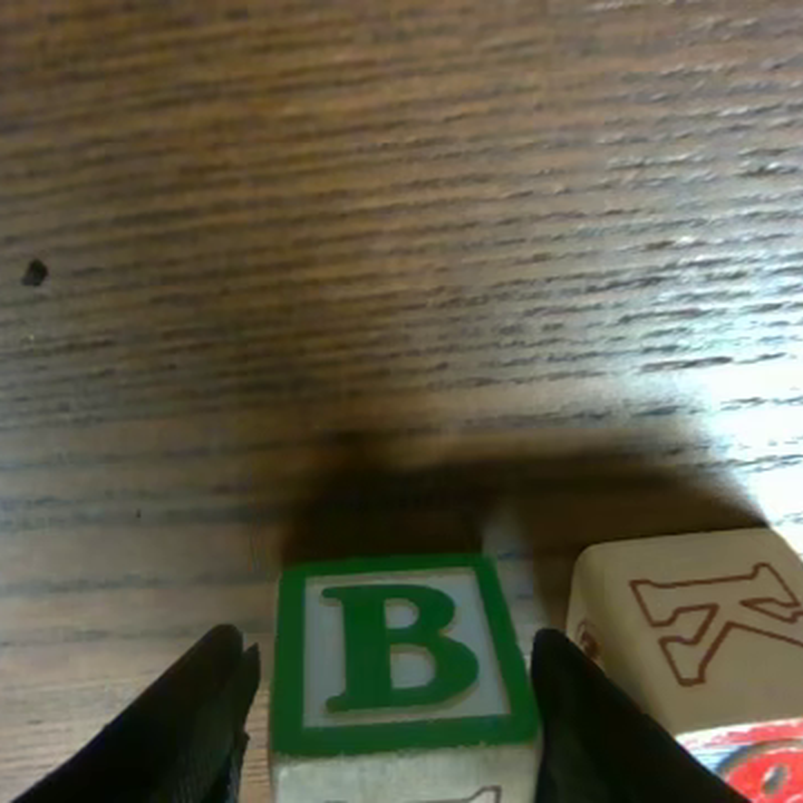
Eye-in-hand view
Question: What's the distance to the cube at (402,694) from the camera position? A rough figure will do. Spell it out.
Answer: eight centimetres

